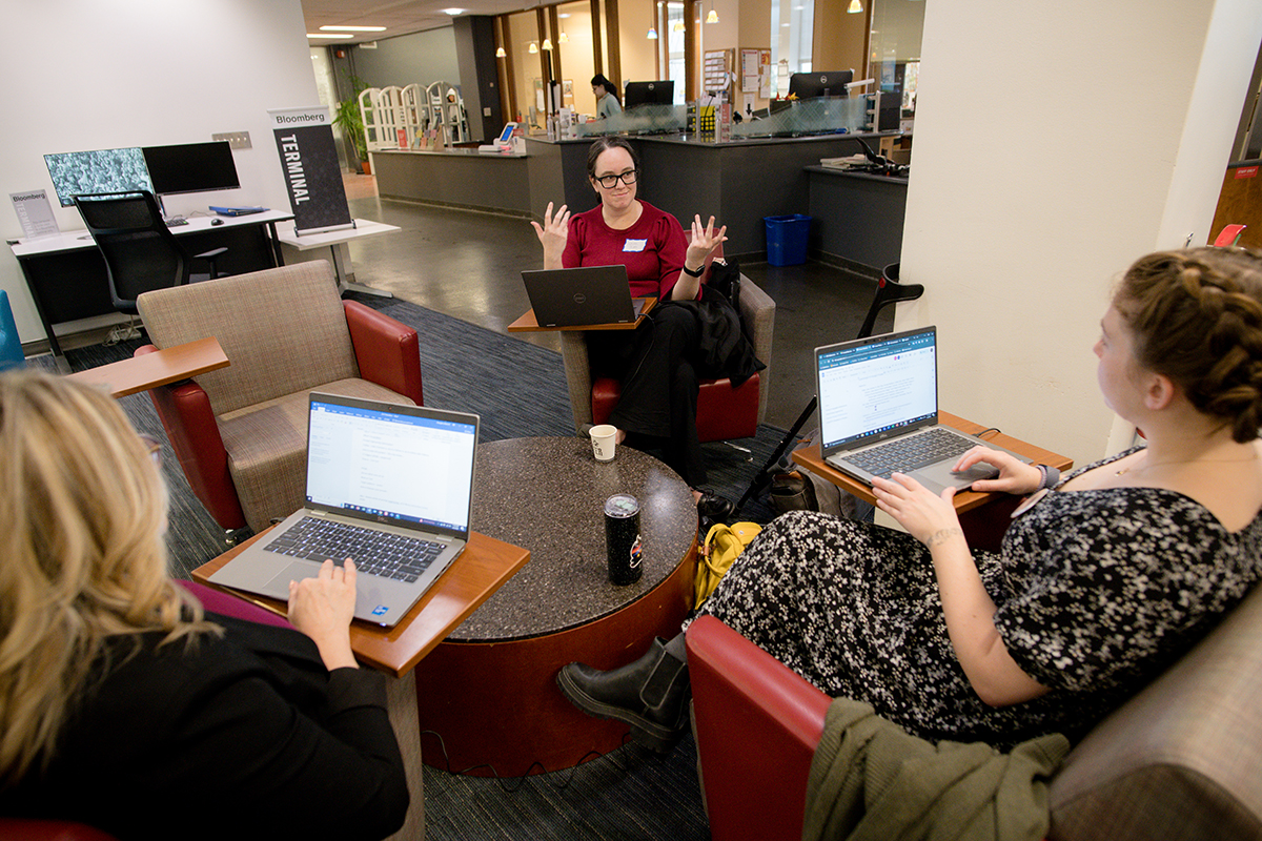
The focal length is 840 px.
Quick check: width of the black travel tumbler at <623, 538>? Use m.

Roughly 0.06 m.

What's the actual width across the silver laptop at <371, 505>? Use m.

About 0.34 m, judging by the image.

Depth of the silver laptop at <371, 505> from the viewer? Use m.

It's 1.35 m away.

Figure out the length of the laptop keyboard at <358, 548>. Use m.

0.27 m.

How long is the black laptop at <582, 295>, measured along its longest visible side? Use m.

Roughly 0.31 m.

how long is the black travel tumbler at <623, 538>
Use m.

About 0.16 m.

